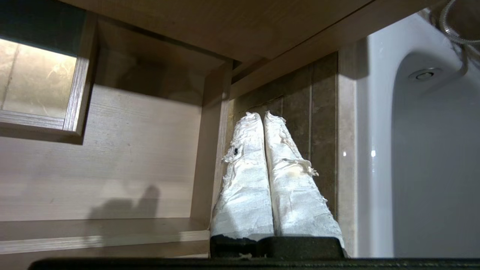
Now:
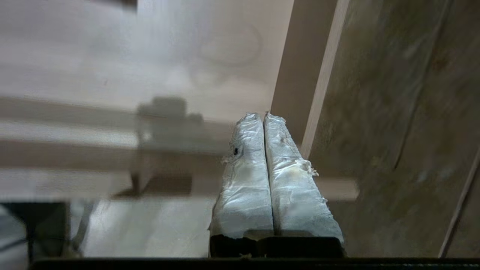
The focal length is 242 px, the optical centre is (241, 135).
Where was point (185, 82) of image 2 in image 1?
[119, 190]
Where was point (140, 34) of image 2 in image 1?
[83, 160]
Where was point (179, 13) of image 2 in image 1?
[114, 142]
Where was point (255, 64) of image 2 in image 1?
[175, 169]
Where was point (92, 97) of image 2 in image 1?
[38, 213]
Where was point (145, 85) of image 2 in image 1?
[85, 197]
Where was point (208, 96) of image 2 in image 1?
[139, 199]
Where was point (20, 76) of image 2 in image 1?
out of view
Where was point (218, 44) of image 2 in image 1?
[144, 159]
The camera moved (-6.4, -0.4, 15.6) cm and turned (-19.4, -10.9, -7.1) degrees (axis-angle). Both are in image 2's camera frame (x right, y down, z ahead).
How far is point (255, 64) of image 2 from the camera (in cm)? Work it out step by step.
Same point in image 1: (175, 169)
Lens distortion: small
Without the rotation = (175, 169) rotated by (19.4, 10.9, 7.1) degrees = (224, 81)
Parallax in x = 224 - 255 = -31 px
Pixels from centre = 224 - 241 = -17 px
Depth = (focal length · move right - pixels from centre · move ahead) / parallax = (242 · (-6.4) - (-17) · 15.6) / (-31) = (-1548.8 - (-265.2)) / (-31) = -1283.6 / (-31) = 41.4 cm
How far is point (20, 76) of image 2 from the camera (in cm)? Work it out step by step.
Same point in image 1: out of view, so can't triangulate
Estimated depth ≈ 30.0 cm
